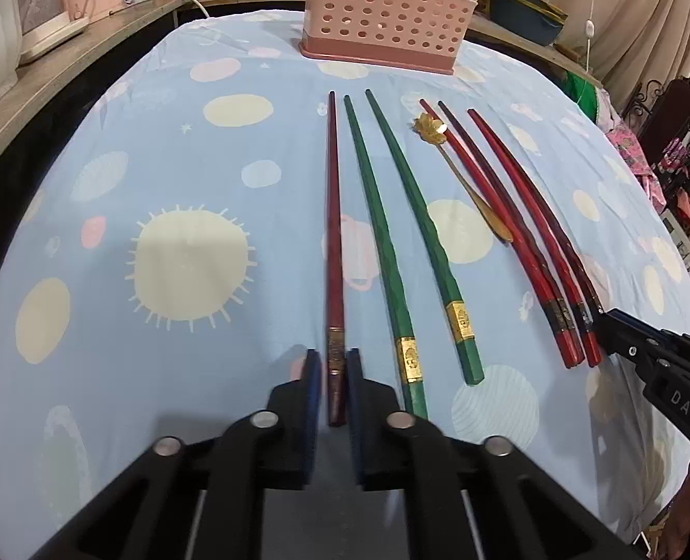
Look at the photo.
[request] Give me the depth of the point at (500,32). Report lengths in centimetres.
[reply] 53.3
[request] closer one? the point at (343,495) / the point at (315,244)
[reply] point at (343,495)
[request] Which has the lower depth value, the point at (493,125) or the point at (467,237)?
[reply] point at (467,237)
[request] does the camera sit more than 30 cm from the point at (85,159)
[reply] No
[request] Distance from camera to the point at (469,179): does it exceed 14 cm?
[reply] Yes
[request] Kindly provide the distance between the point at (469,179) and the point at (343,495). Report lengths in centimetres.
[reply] 20.3
